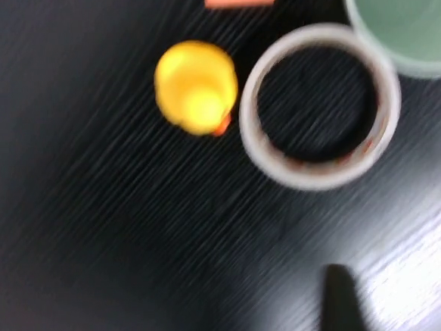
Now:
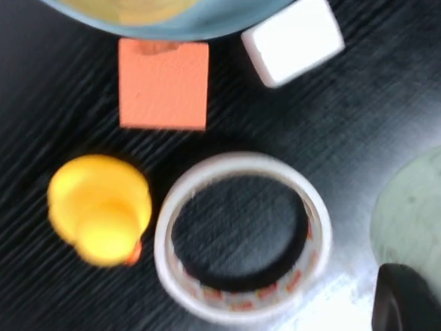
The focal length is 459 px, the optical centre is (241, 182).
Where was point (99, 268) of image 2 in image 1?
[197, 147]
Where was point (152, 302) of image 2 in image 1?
[241, 177]
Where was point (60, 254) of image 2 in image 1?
[167, 136]
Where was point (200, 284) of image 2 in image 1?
[284, 155]
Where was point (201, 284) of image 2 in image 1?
[285, 155]
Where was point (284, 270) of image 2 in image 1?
[357, 143]
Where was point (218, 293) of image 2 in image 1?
[300, 162]
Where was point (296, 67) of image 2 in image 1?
out of view
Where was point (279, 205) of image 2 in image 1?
[349, 83]
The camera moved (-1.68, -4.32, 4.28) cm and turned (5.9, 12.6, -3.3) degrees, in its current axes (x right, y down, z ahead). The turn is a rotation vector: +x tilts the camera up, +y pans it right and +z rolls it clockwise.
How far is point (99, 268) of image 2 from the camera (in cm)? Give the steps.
Match in image 1: (197, 147)
Lens distortion: small
Corrected for the turn = (197, 147) rotated by (-5.9, -12.6, 3.3) degrees = (92, 188)
Disparity in y = 188 - 268 = -80 px
Pixels from centre = 188 - 182 = 6 px
Depth = (focal length * move down - pixels from centre * move ahead) / disparity = (459 * (-4.32) - 6 * 4.28) / (-80) = (-1982.88 - 25.68) / (-80) = -2008.56 / (-80) = 25.1 cm
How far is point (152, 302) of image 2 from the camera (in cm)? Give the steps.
Match in image 1: (241, 177)
Lens distortion: small
Corrected for the turn = (241, 177) rotated by (-5.9, -12.6, 3.3) degrees = (137, 222)
Disparity in y = 222 - 302 = -80 px
Pixels from centre = 222 - 182 = 40 px
Depth = (focal length * move down - pixels from centre * move ahead) / disparity = (459 * (-4.32) - 40 * 4.28) / (-80) = (-1982.88 - 171.2) / (-80) = -2154.08 / (-80) = 26.9 cm
